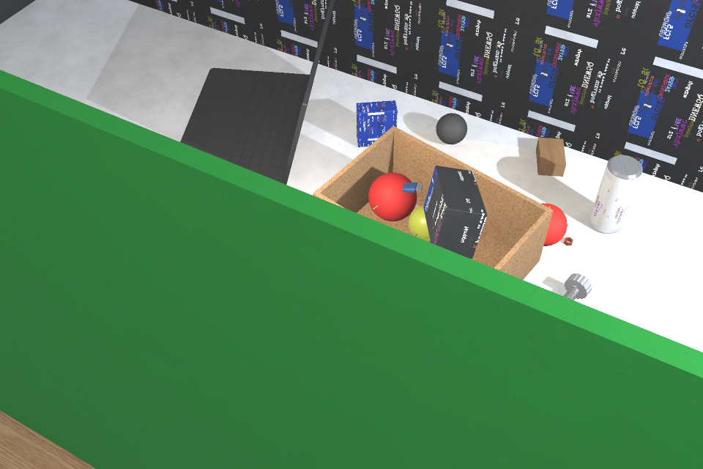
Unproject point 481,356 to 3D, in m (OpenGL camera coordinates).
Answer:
(0.104, -0.098, -0.615)

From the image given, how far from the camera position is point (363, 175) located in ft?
4.11

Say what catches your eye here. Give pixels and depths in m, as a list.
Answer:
- plug (411, 187): 1.214 m
- bolt (577, 286): 1.160 m

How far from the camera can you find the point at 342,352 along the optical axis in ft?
2.39

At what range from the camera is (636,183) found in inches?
46.42

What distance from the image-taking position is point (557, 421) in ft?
2.05

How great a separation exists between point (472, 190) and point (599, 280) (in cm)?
26.0

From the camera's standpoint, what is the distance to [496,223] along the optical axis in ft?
4.04

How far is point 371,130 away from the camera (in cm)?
138.0

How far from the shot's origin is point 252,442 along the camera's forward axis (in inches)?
40.77

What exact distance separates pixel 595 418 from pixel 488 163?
2.725ft

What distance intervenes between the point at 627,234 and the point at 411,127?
0.43m

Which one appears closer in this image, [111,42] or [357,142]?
[357,142]

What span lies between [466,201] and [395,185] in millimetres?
164

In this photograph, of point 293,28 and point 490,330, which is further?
point 293,28

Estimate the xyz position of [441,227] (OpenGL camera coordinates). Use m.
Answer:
(0.128, 0.010, -1.088)

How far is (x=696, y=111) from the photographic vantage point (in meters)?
1.54
